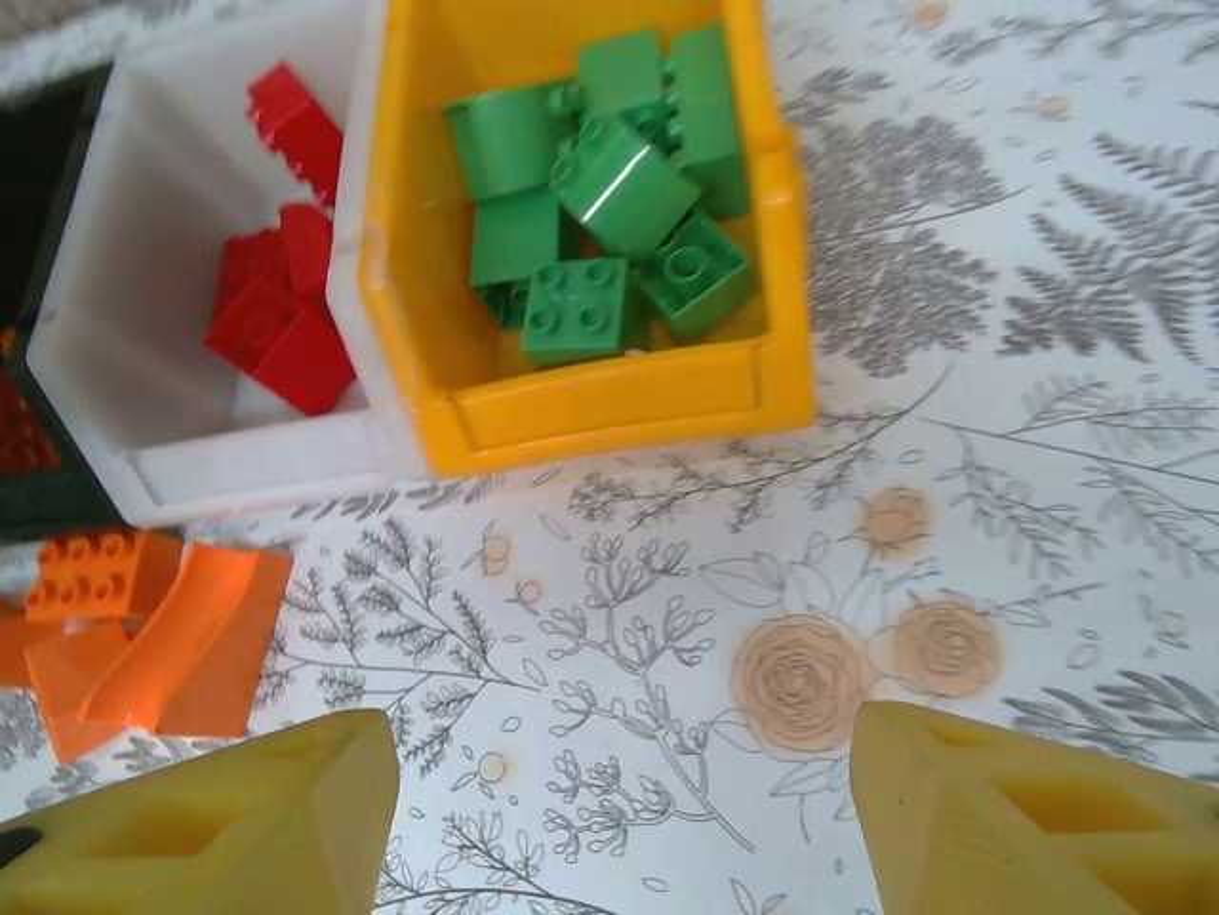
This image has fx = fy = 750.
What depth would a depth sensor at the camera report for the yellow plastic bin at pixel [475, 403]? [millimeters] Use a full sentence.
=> The depth of the yellow plastic bin at pixel [475, 403] is 224 millimeters.
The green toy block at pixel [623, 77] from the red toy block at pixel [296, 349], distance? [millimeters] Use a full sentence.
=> Taking depth into account, the green toy block at pixel [623, 77] and the red toy block at pixel [296, 349] are 156 millimeters apart.
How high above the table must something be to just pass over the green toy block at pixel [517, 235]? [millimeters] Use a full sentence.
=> The top of the green toy block at pixel [517, 235] is 37 millimeters above the table.
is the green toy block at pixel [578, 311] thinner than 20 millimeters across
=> no
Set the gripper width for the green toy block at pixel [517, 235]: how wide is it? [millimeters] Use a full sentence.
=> In reality, the green toy block at pixel [517, 235] is 35 millimeters wide.
